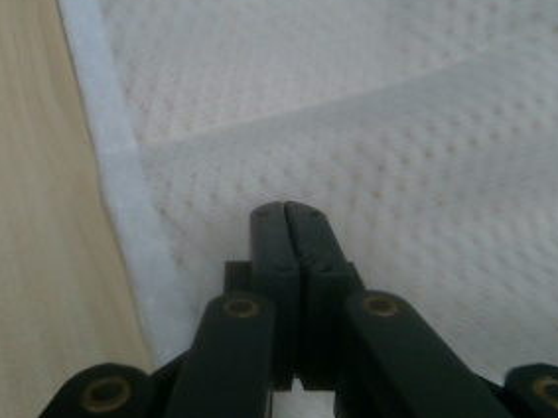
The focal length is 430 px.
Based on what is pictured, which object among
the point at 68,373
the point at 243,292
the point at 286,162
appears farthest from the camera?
the point at 286,162

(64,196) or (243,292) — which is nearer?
(243,292)

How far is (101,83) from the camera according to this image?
0.416 feet

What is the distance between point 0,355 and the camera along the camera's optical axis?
10.7 centimetres

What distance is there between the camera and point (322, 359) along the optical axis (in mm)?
76

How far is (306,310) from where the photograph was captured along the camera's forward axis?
0.076 meters

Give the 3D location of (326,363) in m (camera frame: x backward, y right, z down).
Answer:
(-0.076, 0.008, 0.027)

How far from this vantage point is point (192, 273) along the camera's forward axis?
11.8 centimetres

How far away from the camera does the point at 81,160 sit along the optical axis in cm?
12.1

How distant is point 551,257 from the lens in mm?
134

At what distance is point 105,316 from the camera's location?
0.113 meters

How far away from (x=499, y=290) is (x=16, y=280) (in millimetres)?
136

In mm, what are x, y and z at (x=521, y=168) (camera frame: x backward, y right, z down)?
(-137, 74, -12)

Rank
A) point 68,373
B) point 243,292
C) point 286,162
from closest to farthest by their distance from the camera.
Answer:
1. point 243,292
2. point 68,373
3. point 286,162

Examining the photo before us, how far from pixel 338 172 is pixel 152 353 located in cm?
7.4

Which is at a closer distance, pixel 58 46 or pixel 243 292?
pixel 243 292

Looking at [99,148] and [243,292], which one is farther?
[99,148]

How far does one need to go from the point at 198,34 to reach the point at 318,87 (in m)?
0.042

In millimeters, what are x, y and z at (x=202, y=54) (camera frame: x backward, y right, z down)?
(-134, -25, -49)

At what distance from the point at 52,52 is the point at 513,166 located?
5.77 inches

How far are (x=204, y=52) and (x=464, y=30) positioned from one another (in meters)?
0.086

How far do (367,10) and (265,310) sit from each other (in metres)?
0.117

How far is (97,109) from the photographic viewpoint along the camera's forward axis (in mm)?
125
